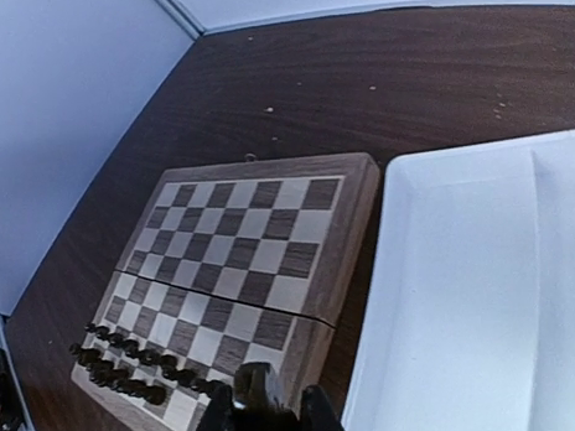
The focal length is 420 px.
Who is nearer to the camera, the spot at pixel <295, 216> or the spot at pixel <4, 77>?
The spot at pixel <295, 216>, I think.
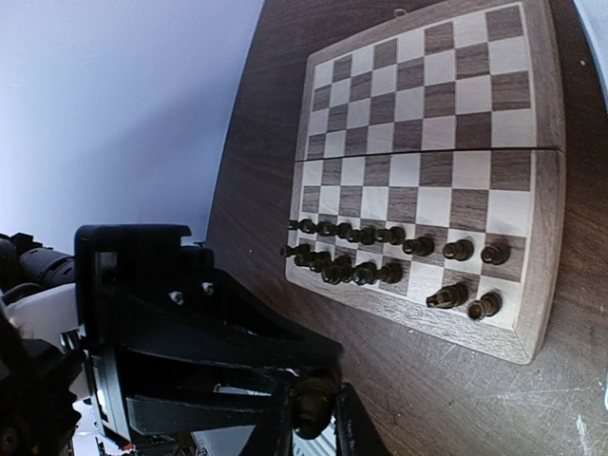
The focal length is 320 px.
Who is nearer to the camera, the spot at pixel <335, 348> or the spot at pixel <463, 328>?
The spot at pixel <335, 348>, I think.
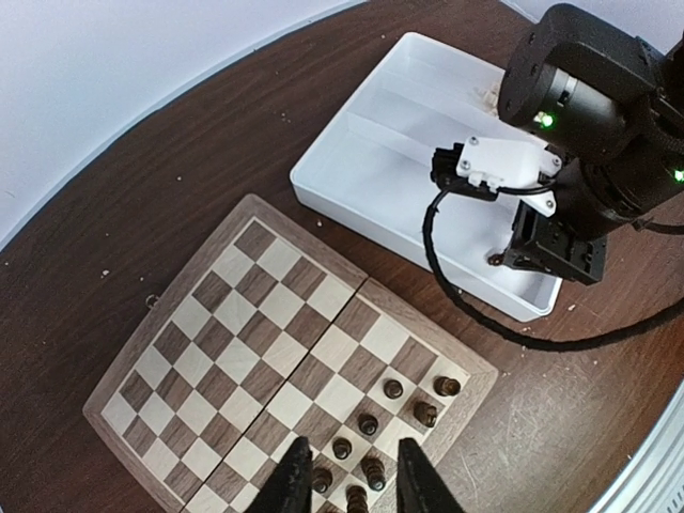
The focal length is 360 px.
Who is nearer to the camera, the spot at pixel <336, 80> or the spot at pixel <448, 347>?
The spot at pixel <448, 347>, I think.
